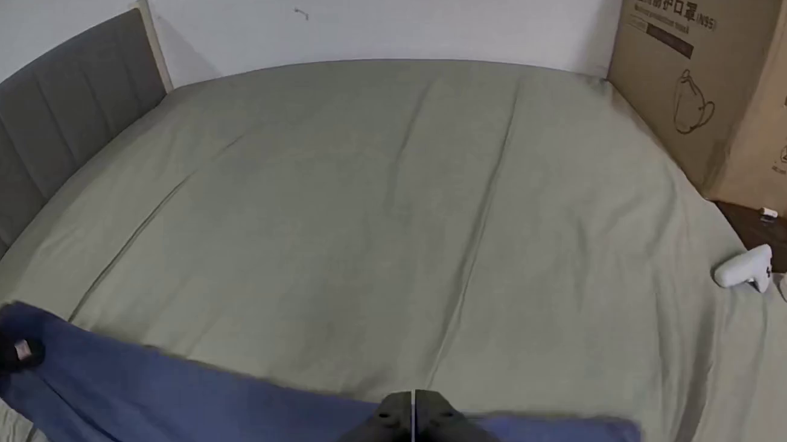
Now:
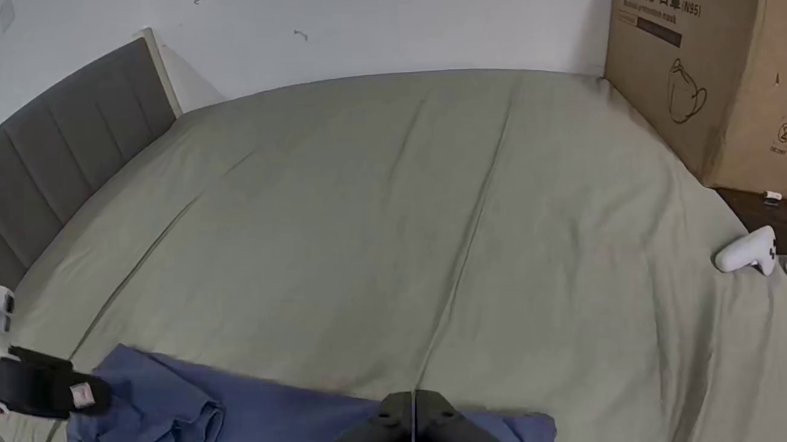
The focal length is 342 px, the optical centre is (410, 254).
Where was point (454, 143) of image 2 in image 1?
[459, 136]
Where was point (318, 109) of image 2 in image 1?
[317, 91]
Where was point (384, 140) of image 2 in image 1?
[386, 128]
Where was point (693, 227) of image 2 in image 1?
[695, 240]
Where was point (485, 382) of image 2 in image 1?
[494, 387]
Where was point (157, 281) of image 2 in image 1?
[144, 266]
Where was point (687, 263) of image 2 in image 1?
[688, 276]
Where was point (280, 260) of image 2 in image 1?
[277, 249]
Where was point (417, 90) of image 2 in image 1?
[420, 78]
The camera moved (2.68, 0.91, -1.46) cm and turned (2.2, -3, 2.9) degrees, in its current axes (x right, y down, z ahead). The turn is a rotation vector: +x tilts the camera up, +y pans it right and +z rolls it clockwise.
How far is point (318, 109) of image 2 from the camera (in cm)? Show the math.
Same point in image 1: (317, 91)
Lens distortion: too large to triangulate
Depth: about 78.5 cm
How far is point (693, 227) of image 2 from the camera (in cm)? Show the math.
Same point in image 1: (695, 240)
Lens distortion: too large to triangulate
Depth: about 37.9 cm
